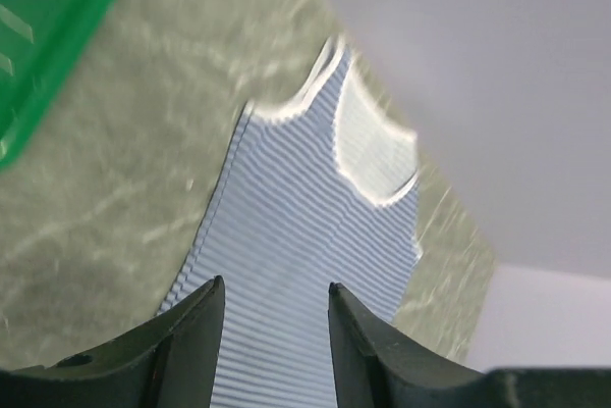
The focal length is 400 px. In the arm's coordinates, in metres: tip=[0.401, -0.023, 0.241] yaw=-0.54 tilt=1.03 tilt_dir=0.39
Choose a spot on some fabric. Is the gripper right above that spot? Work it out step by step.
Fabric: pixel (296, 221)
Going straight down, the gripper lands at: (80, 237)
Offset right in the picture ≈ 0.236 m
Offset up in the picture ≈ 0.003 m
Picture right, in the arm's axes = (cos(yaw), sin(yaw)) = (cos(-0.54), sin(-0.54)) = (0.858, -0.514)
Picture up, in the arm's axes = (-sin(yaw), cos(yaw)) = (0.514, 0.858)
Move = offset right · picture right + offset up · picture up = 0.236 · (0.858, -0.514) + 0.003 · (0.514, 0.858) = (0.204, -0.119) m
New position = tip + move = (0.401, -0.023) + (0.204, -0.119) = (0.605, -0.142) m
Length of the move = √(0.204² + (-0.119)²) = 0.236 m
Lined up (within 0.02 m)? 0.236 ≥ 0.02, so no
